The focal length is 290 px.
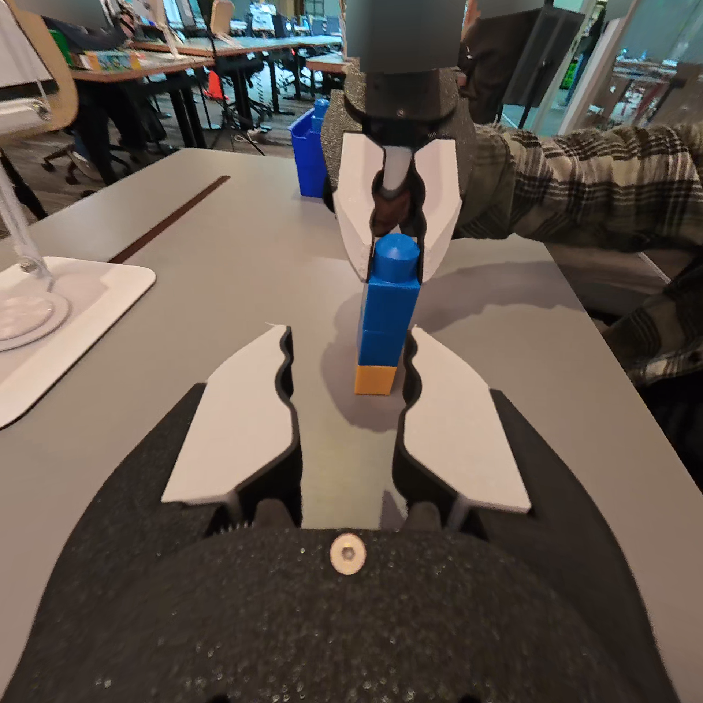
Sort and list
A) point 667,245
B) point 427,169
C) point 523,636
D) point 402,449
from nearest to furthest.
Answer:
point 523,636 → point 402,449 → point 427,169 → point 667,245

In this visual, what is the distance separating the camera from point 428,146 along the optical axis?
18.3 cm

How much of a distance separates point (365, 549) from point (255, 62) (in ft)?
14.53

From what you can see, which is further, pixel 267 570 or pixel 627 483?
pixel 627 483

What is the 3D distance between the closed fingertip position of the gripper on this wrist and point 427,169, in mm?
118

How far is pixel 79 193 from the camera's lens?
2.19m

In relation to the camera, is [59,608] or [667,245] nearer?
[59,608]

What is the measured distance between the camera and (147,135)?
8.757ft

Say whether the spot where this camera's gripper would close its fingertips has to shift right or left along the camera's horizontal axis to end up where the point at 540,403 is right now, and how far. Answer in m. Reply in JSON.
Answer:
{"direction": "right", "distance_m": 0.171}

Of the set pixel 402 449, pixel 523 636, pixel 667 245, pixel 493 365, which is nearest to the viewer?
pixel 523 636

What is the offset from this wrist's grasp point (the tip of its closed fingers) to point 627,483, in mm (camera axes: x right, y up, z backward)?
(207, -108, -76)

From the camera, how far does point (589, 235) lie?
33.2cm

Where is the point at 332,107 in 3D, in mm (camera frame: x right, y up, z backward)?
(-12, 153, -185)

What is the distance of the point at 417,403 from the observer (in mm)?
85

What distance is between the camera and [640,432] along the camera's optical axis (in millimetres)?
250

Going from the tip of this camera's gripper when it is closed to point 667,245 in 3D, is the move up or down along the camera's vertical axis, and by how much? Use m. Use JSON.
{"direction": "up", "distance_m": 0.109}

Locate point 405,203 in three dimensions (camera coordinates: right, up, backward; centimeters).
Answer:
(4.2, 11.7, -23.3)

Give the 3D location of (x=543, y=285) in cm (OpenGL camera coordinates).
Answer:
(25.8, 8.8, -39.6)

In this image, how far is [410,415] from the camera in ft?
0.27

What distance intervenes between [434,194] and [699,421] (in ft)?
1.11

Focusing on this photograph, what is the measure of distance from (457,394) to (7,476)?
293mm

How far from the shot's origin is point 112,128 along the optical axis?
9.886 feet

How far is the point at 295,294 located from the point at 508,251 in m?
0.34

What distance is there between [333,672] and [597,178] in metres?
0.41

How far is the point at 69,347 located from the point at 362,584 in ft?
1.14

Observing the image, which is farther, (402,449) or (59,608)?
(402,449)

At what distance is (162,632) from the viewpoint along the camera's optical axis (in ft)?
0.13
